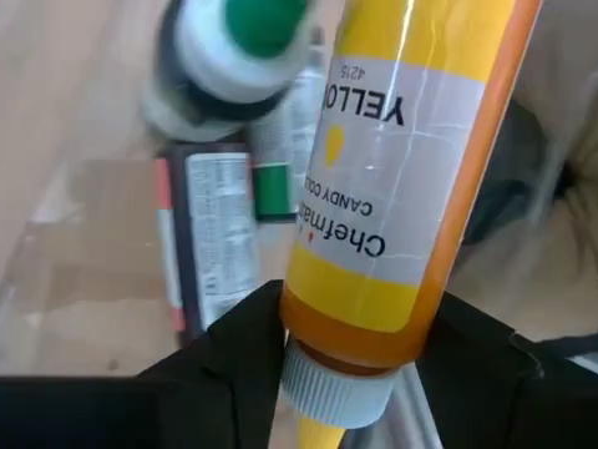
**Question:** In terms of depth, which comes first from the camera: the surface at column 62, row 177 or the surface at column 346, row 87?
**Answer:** surface at column 346, row 87

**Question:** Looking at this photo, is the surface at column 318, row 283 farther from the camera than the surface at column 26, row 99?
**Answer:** Nope

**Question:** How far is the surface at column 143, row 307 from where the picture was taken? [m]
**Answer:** 0.179

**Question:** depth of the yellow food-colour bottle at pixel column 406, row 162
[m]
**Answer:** 0.074

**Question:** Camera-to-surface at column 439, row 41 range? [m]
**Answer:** 0.069

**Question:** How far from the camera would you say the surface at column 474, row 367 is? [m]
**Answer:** 0.069

